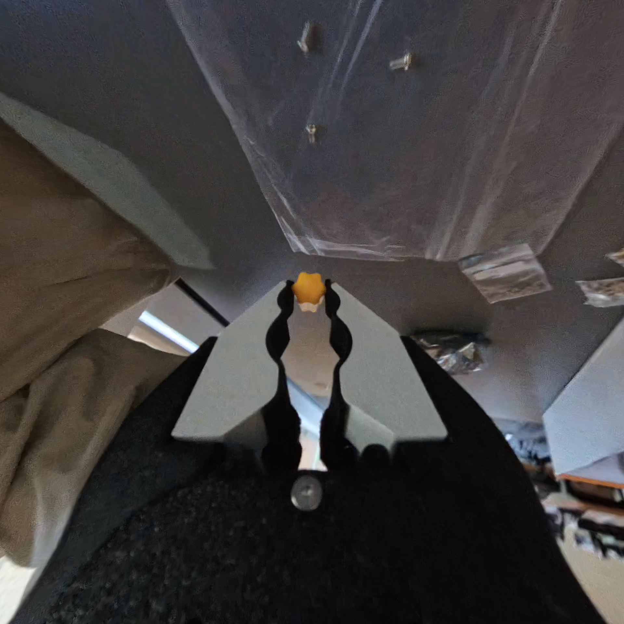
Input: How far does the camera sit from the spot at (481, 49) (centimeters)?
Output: 9.9 cm
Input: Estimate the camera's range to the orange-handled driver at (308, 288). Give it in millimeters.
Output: 132 mm
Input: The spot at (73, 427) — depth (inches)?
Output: 8.0 in
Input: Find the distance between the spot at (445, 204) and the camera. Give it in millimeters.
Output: 156 mm
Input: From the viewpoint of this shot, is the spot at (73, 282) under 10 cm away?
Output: No
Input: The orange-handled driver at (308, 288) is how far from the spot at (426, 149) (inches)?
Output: 3.6 in
